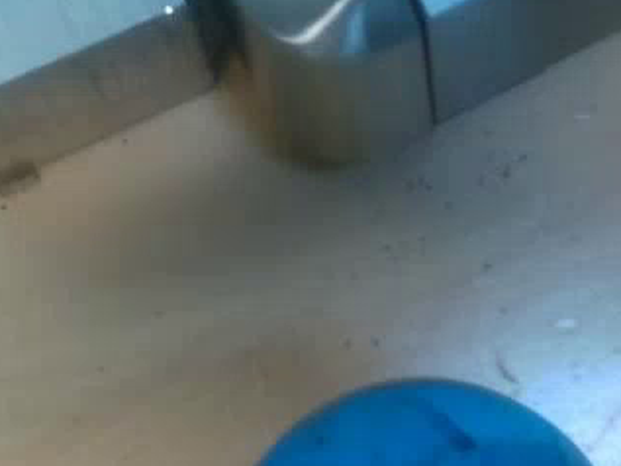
depth of the pale wooden table near [38, 437]
approximately 22.1 cm

Assess if the espresso machine near [332, 26] is at a larger distance from the camera than point [241, 134]. Return a boolean.
false

If I'm looking through this camera, how far away is point [502, 290]?
approximately 22.4 cm

What is the depth value of point [192, 419]?
approximately 22.1 cm

